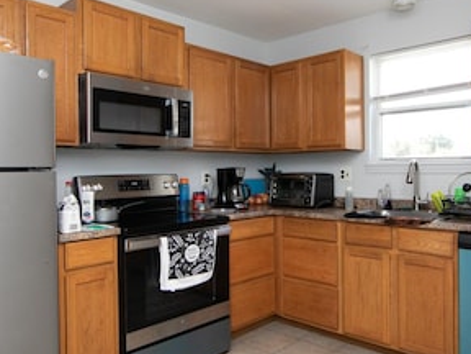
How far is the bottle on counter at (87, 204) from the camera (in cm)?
267.4
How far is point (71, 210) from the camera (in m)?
2.316
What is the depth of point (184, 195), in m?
3.516
